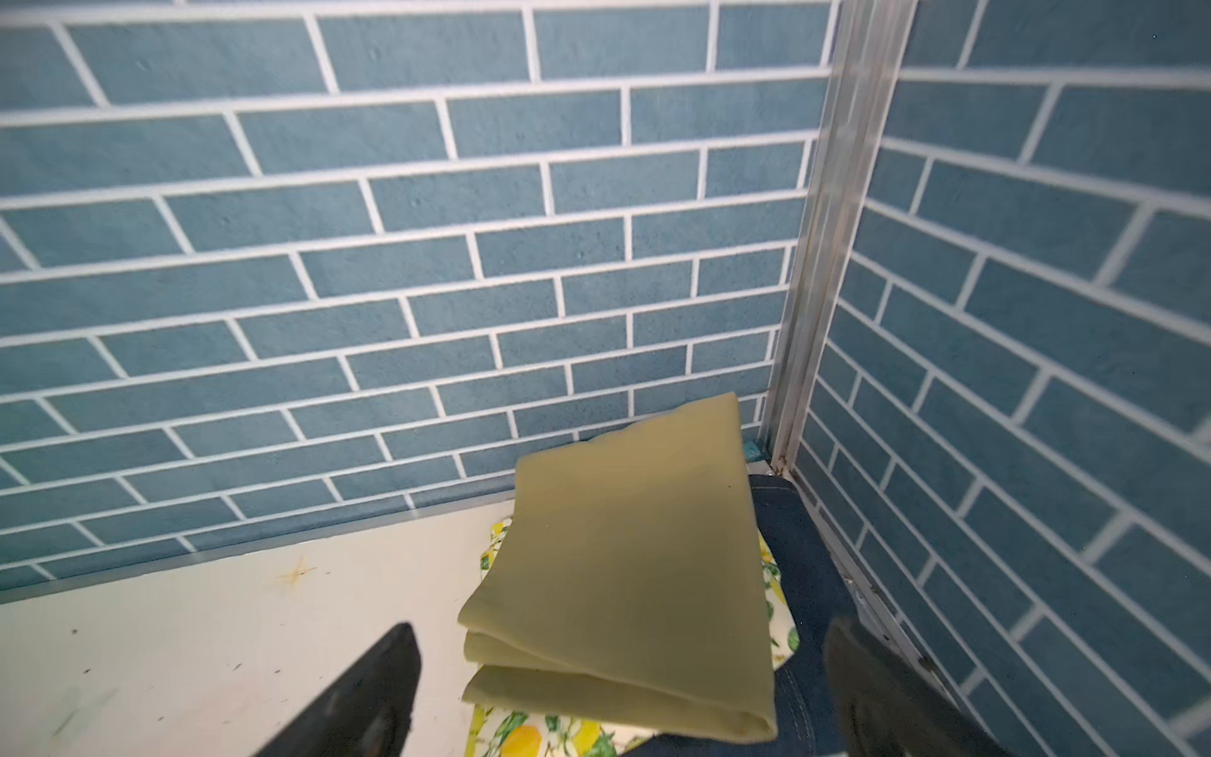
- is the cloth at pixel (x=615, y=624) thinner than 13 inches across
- Yes
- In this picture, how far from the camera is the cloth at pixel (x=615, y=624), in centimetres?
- 26.5 centimetres
